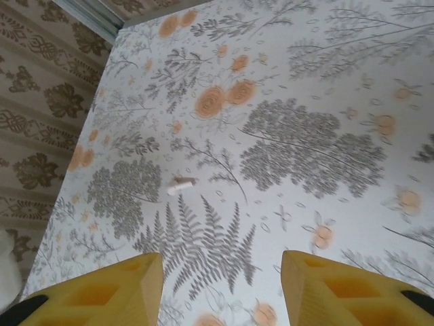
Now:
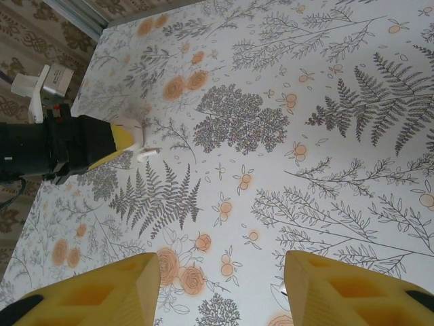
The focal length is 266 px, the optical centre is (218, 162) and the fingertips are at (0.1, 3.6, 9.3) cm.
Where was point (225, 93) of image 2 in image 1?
[282, 110]
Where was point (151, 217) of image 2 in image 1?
[189, 270]
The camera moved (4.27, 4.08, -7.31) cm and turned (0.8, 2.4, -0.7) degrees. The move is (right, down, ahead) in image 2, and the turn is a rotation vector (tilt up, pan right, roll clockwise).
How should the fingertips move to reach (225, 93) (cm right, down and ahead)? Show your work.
Match in image 1: (282, 110)
Lens distortion: small
Without the rotation = (282, 110) rotated by (-0.8, -2.4, 0.7) degrees = (271, 115)
Parallax in x = 271 − 225 = 46 px
Pixels from centre = 271 − 218 = 53 px
Depth = (focal length × move right − pixels from centre × move ahead) / parallax = (266 × 4.27 − 53 × (-7.31)) / 46 = (1135.82 − (-387.43)) / 46 = 1523.25 / 46 = 33.1 cm
Right of the camera = (x − centre x) × depth / focal length = (225 − 218) × 33.1 / 266 = 0.9 cm
Down from the camera = (y − centre y) × depth / focal length = (93 − 162) × 33.1 / 266 = -8.6 cm
Offset = (right, down, depth) − fingertips = (0.9, -8.6, 33.1) − (0.1, 3.6, 9.3) = (0.8, -12.2, 23.8) cm
Between the fingers? no
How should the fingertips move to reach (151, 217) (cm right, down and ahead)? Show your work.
Match in image 1: (189, 270)
Lens distortion: small
Without the rotation = (189, 270) rotated by (-0.8, -2.4, 0.7) degrees = (176, 275)
Parallax in y = 275 − 217 = 58 px
Pixels from centre = 275 − 162 = 113 px
Depth = (focal length × move down − pixels from centre × move ahead) / parallax = (266 × 4.08 − 113 × (-7.31)) / 58 = (1085.28 − (-826.03)) / 58 = 1911.31 / 58 = 33.0 cm
Right of the camera = (x − centre x) × depth / focal length = (151 − 218) × 33.0 / 266 = -8.3 cm
Down from the camera = (y − centre y) × depth / focal length = (217 − 162) × 33.0 / 266 = 6.8 cm
Offset = (right, down, depth) − fingertips = (-8.3, 6.8, 33.0) − (0.1, 3.6, 9.3) = (-8.4, 3.2, 23.7) cm
Between the fingers? no
